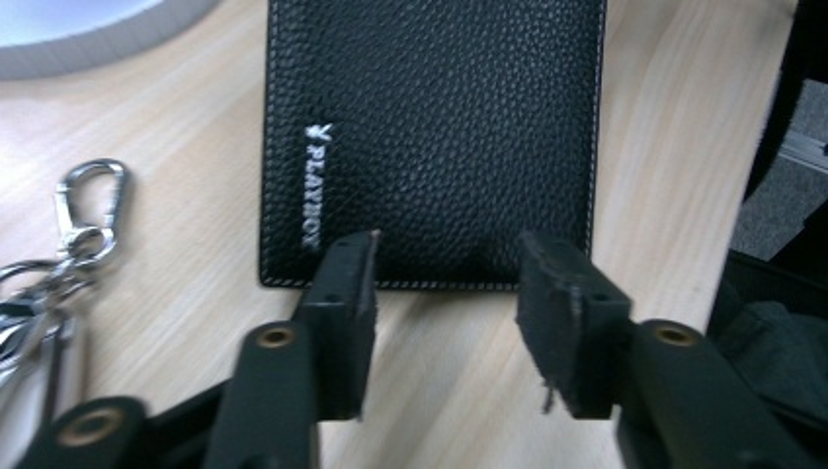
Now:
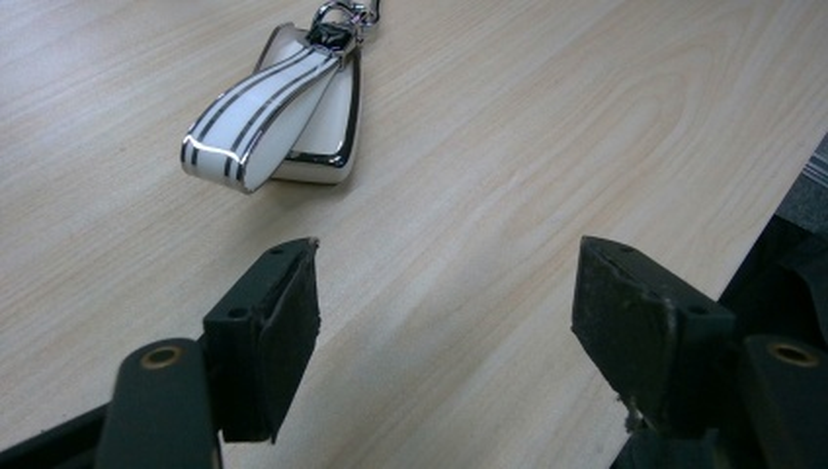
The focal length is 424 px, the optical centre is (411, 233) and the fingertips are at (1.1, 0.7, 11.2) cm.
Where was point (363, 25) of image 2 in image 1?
[86, 263]
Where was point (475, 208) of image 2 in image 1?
out of view
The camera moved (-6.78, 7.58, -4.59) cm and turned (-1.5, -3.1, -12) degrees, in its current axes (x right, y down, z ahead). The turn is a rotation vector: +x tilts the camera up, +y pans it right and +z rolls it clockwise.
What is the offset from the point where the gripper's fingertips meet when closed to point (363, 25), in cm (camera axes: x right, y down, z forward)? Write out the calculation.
In image 1: (86, 263)
Lens distortion: small
With the camera's turn undone = (86, 263) rotated by (1.5, 3.1, 12) degrees = (123, 188)
Disparity in x = 123 − 363 = -240 px
Pixels from centre = 123 − 411 = -288 px
Depth = (focal length × move right − pixels from centre × move ahead) / disparity = (424 × (-6.78) − (-288) × (-4.59)) / (-240) = (-2874.72 − 1321.92) / (-240) = -4196.64 / (-240) = 17.5 cm
Right of the camera = (x − centre x) × depth / focal length = (363 − 411) × 17.5 / 424 = -2.0 cm
Down from the camera = (y − centre y) × depth / focal length = (25 − 233) × 17.5 / 424 = -8.6 cm
From the fingertips = (right, down, depth) − fingertips = (-2.0, -8.6, 17.5) − (1.1, 0.7, 11.2) = (-3.1, -9.3, 6.3) cm
If I closed now, would that point be between the fingertips? no
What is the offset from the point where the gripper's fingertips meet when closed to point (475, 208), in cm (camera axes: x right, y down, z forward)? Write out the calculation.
In image 1: out of view, so can't triangulate
Depth by eye ≈ 15.1 cm
Right of the camera = (x − centre x) × depth / focal length = (475 − 411) × 15.1 / 424 = 2.3 cm
Down from the camera = (y − centre y) × depth / focal length = (208 − 233) × 15.1 / 424 = -0.9 cm
From the fingertips = (right, down, depth) − fingertips = (2.3, -0.9, 15.1) − (1.1, 0.7, 11.2) = (1.2, -1.6, 3.9) cm
If I closed now, would that point be between the fingertips? no
